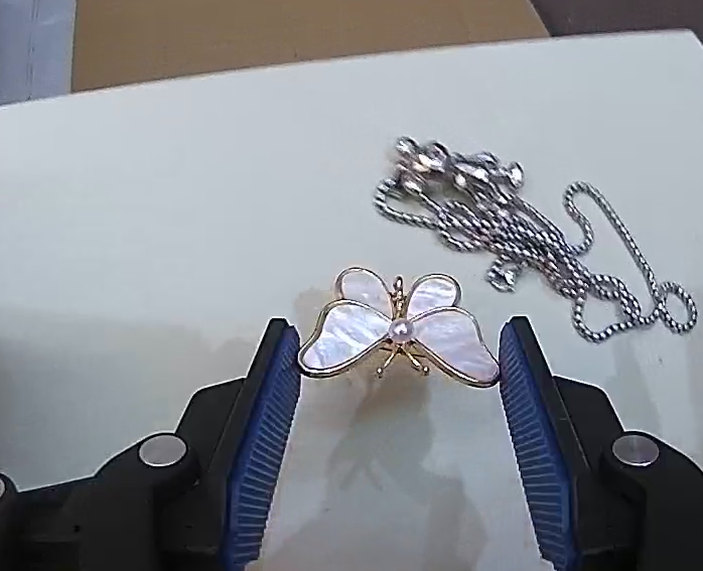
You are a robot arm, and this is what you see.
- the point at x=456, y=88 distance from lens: 0.201 m
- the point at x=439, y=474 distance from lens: 0.154 m
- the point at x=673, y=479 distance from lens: 0.074 m
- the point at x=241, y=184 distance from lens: 0.174 m
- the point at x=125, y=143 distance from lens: 0.172 m
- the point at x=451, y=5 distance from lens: 0.852 m
